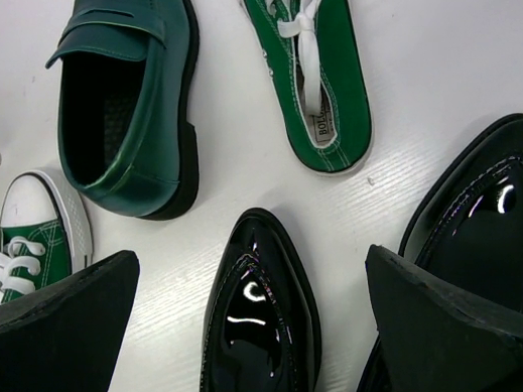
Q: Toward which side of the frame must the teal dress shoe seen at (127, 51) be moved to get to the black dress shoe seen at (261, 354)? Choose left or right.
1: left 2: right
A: 2
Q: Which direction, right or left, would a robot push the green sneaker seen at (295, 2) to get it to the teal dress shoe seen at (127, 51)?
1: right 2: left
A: 2
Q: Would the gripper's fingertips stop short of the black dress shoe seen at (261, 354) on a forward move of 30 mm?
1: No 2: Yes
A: 1
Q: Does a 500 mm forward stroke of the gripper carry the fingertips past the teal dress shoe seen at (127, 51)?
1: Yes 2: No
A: 1
